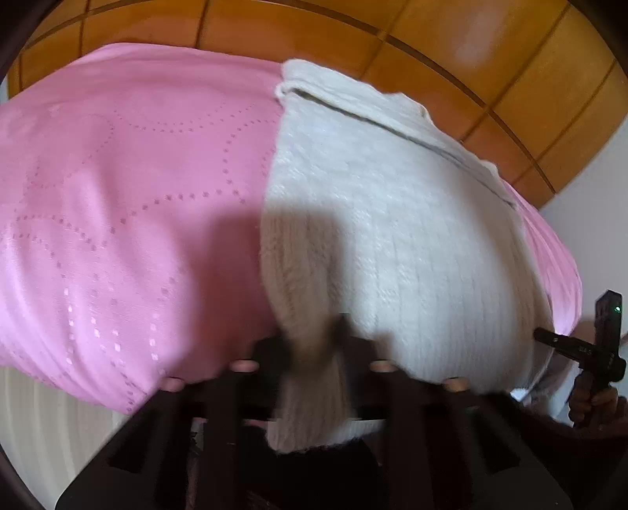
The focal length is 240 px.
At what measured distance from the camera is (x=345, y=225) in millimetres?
162

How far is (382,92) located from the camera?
20.39 inches

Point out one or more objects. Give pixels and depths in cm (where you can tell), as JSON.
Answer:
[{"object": "wooden panelled headboard", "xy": [353, 23]}, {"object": "white knitted sweater", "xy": [392, 216], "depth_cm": 18.4}, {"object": "pink bedspread", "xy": [117, 195], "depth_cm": 11.7}]

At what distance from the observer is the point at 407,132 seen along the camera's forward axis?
0.915 ft

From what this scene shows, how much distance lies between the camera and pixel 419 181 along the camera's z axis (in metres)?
0.23

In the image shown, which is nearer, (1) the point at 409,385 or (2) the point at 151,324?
(1) the point at 409,385

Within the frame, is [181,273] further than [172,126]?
No

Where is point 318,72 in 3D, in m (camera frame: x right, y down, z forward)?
(0.006, -0.283, 0.284)

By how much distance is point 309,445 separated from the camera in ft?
0.30

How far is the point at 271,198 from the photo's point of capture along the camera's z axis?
157mm

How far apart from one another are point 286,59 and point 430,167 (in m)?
0.46

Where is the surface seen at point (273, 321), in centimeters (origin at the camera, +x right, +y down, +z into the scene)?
(-2.0, 3.0, 12.1)

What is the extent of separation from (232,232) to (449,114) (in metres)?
0.75

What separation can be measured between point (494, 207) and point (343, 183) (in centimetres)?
28.6

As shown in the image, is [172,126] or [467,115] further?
[467,115]

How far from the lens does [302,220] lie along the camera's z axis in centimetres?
15.1

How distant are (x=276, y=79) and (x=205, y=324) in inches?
14.93

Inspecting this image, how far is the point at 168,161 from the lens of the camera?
148 mm
